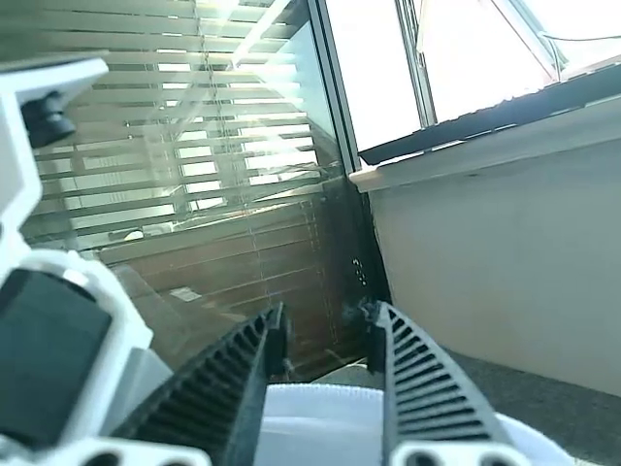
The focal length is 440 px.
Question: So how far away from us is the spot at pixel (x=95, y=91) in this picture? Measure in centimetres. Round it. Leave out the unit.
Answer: 55

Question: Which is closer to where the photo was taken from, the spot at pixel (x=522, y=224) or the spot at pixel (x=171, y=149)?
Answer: spot at pixel (x=522, y=224)

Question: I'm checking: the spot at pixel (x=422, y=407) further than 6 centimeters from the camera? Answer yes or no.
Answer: Yes.

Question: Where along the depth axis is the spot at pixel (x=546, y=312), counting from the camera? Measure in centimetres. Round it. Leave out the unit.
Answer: 47

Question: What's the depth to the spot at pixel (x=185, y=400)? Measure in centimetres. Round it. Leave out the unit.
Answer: 9

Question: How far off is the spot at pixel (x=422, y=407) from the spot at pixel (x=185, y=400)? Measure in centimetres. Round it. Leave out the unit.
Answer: 5

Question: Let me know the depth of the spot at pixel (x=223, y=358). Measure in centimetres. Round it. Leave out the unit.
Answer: 10

